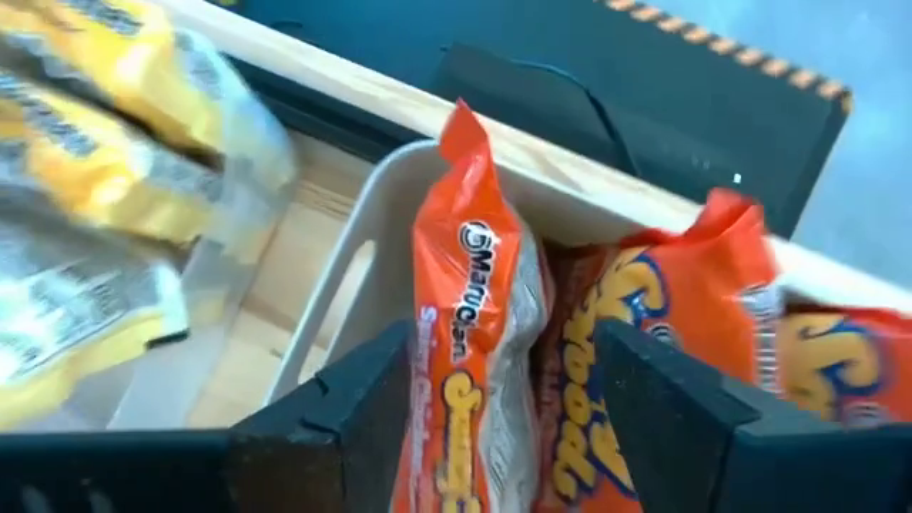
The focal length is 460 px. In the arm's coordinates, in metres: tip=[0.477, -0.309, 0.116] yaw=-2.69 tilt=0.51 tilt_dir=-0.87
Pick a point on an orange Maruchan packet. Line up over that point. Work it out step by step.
Orange Maruchan packet: at (463, 285)
Spot straight below the gripper: (509, 337)
Gap right in the picture: about -0.011 m
Gap up in the picture: about 0.012 m
Picture right, in the arm's axes = (cos(yaw), sin(yaw)) = (cos(-2.69), sin(-2.69)) = (-0.900, -0.436)
Picture up, in the arm's axes = (-sin(yaw), cos(yaw)) = (0.436, -0.900)
Move = gap right * picture right + gap up * picture up = -0.011 * (-0.900, -0.436) + 0.012 * (0.436, -0.900) = (0.015, -0.006) m
Target = tip + move = (0.477, -0.309) + (0.015, -0.006) = (0.492, -0.315) m
Length of the move = sqrt(0.015^2 + (-0.006)^2) = 0.016 m
Lined up to begin with (within 0.02 m)? 0.016 < 0.02, so yes
